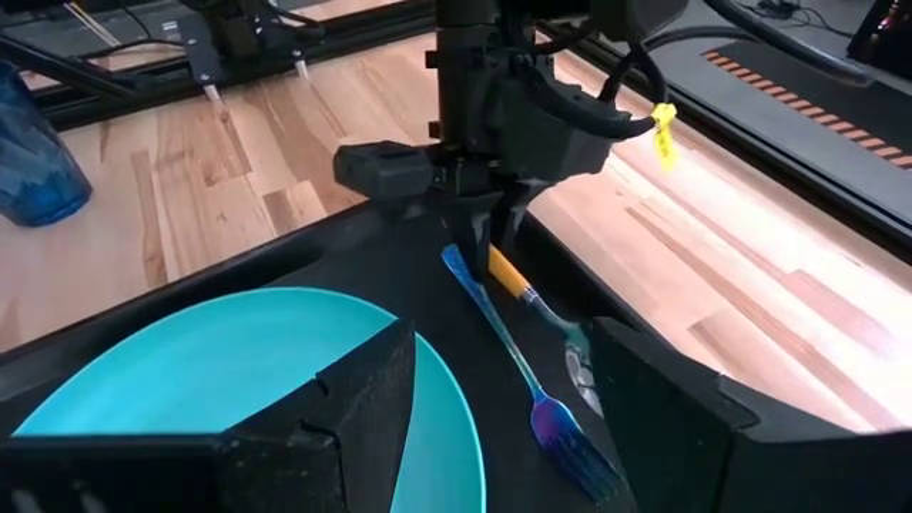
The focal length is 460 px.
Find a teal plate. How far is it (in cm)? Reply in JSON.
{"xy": [204, 368], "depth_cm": 29.9}
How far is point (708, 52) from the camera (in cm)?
240.7
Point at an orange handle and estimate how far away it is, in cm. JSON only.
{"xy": [502, 268], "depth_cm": 32.5}
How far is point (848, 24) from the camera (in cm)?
248.0
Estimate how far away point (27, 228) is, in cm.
40.1
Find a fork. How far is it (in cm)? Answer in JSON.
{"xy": [584, 465], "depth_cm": 26.1}
